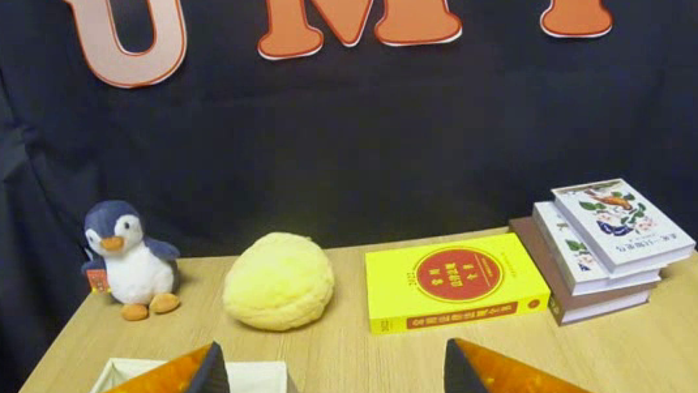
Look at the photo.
If the plush penguin is struck on the side facing toward the yellow book, which way does it get knocked from the camera's view, left or right?

Left

If I drag the yellow book straight toward the plush penguin, which way does it move in the image, left or right?

Left

